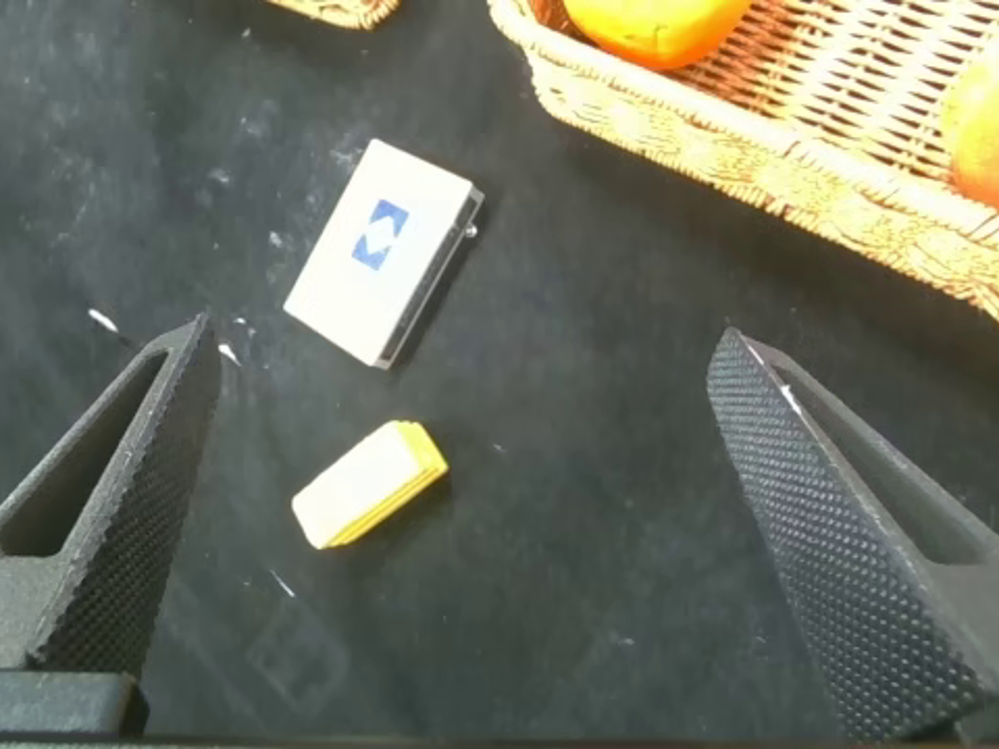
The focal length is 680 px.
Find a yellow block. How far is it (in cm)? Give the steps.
Position in the image: (392, 467)
Edges: (305, 531), (430, 437)
Size in pixels = √((430 − 305)² + (531 − 437)²) = 156 px
Real size ≈ 7.1 cm
Distance = focal length × real size / size in pixels = 680 × 7.1 / 156 = 30.9 cm
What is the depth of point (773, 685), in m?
0.25
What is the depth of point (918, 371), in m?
0.24
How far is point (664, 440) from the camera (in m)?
0.28
